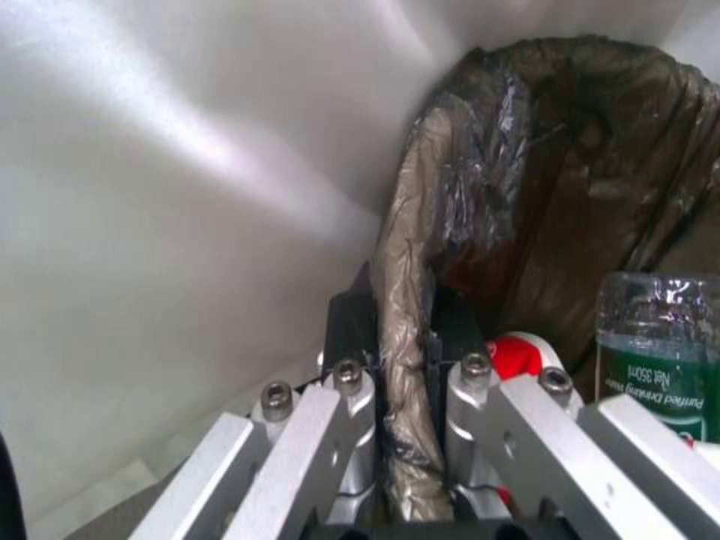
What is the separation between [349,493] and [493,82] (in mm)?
125

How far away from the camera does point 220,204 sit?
144mm

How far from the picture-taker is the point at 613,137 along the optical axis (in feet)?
0.608

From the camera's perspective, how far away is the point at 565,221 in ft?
0.716

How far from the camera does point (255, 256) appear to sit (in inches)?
6.42

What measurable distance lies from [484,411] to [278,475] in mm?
50

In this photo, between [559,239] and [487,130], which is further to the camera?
[559,239]

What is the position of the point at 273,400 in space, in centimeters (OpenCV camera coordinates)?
(-2.1, 2.4, 9.2)

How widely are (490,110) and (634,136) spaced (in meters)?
0.097

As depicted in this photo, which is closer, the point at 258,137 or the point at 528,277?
the point at 258,137

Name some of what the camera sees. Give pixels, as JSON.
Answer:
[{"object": "green bottle", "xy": [660, 352]}]

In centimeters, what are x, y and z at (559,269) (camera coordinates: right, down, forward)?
(13.2, -0.1, 23.9)

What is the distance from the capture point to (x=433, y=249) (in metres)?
0.125

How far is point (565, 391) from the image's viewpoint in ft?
0.283

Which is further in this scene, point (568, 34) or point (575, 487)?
point (568, 34)

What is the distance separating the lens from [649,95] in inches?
6.67

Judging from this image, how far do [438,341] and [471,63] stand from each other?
0.093 meters

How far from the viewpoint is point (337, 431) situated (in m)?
0.084
